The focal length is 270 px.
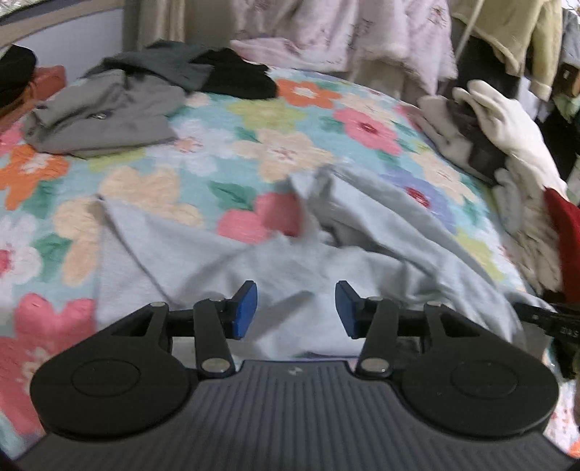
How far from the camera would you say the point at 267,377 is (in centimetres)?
5.7

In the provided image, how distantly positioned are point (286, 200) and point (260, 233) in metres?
0.07

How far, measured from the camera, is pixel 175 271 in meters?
0.22

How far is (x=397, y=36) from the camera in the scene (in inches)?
25.85

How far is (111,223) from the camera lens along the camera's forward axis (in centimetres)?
24.4

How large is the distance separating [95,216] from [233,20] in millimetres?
995

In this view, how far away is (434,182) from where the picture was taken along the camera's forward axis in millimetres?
472

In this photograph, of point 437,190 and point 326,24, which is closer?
point 437,190

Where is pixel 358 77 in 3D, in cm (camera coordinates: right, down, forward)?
(26.6, -60.9, 98.2)

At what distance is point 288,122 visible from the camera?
0.48 metres

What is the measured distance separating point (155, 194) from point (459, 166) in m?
0.64

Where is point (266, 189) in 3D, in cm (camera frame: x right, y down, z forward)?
(-3.4, -4.4, 33.5)

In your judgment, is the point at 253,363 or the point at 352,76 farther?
the point at 352,76

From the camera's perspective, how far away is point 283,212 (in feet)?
1.03

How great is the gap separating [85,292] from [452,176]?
65.5cm

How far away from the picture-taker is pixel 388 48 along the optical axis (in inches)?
26.61

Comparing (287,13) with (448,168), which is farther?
(287,13)

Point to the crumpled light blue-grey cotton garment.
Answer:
[224,261]

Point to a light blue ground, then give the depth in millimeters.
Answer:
(208, 171), 332 millimeters
